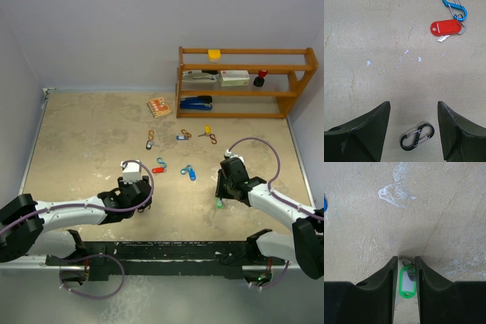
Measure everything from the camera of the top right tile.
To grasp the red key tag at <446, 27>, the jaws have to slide right.
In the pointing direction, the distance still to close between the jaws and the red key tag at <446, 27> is 4 in.
